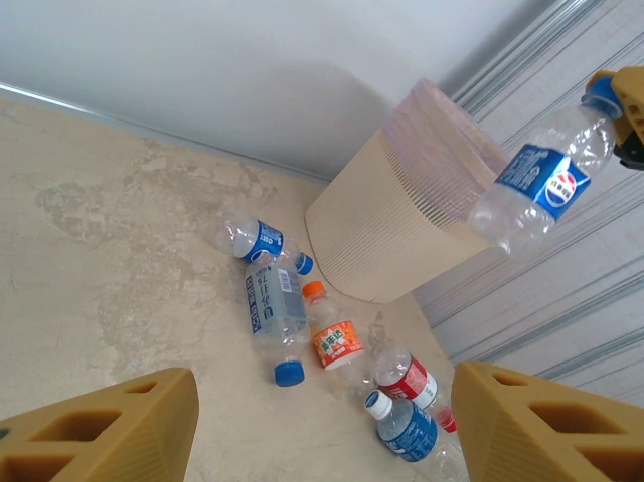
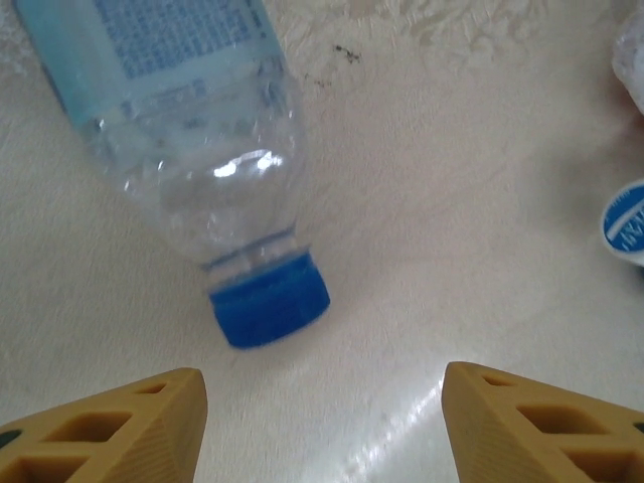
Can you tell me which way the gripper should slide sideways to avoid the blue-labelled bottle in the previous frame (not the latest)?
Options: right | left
left
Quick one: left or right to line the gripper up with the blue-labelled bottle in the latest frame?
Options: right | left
left
